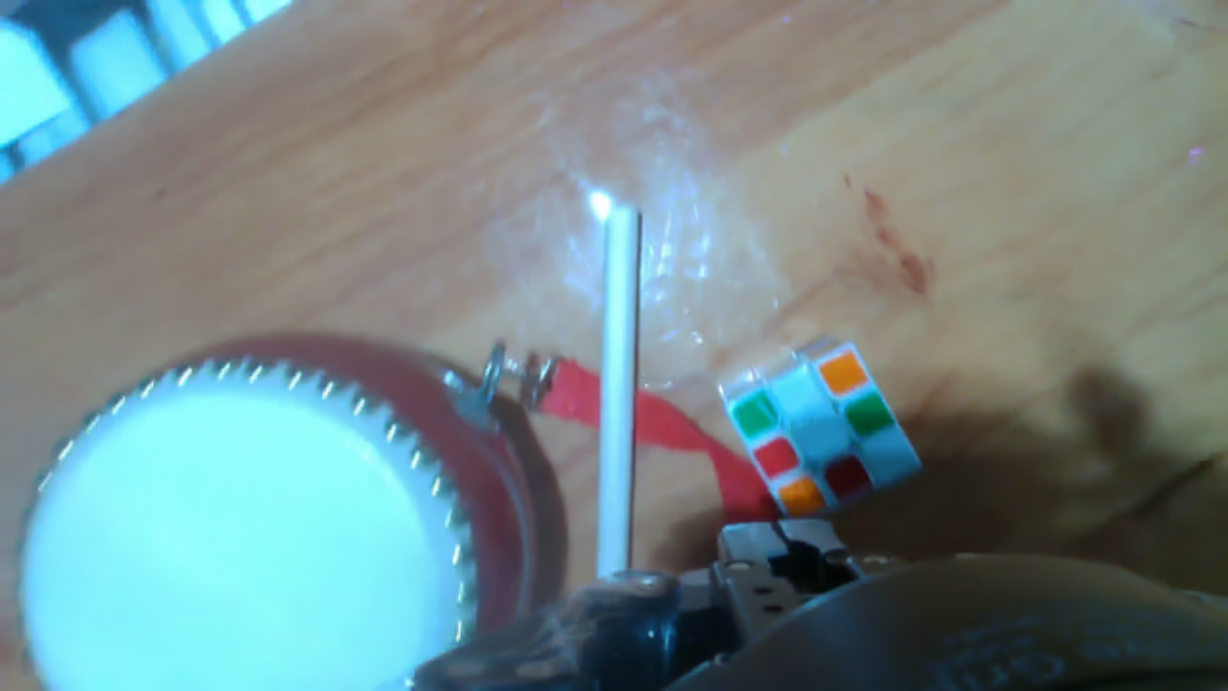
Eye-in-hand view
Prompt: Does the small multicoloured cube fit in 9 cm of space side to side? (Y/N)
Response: Y

